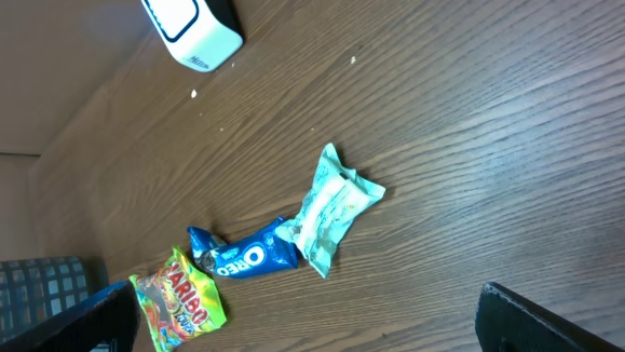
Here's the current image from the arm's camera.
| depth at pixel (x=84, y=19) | 55 cm. |
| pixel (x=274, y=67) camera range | 43 cm. |
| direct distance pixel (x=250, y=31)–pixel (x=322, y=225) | 28 cm. |
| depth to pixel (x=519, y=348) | 8 cm. |
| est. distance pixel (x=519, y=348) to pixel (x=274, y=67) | 41 cm. |
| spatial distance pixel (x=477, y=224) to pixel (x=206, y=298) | 37 cm. |
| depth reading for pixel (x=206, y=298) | 49 cm. |
